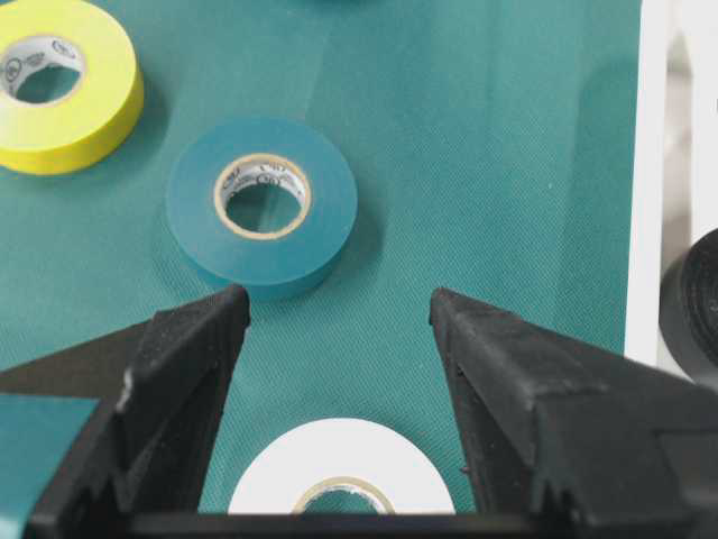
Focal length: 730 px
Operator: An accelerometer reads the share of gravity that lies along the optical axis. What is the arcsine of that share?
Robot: 66 degrees.
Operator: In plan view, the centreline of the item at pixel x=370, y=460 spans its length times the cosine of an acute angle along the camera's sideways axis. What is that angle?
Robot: 1 degree.
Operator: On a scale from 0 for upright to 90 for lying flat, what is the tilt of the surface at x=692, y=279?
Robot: 82 degrees.
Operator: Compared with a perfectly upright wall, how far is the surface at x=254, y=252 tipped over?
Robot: 90 degrees.
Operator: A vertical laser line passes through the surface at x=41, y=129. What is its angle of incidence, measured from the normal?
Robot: 2 degrees.
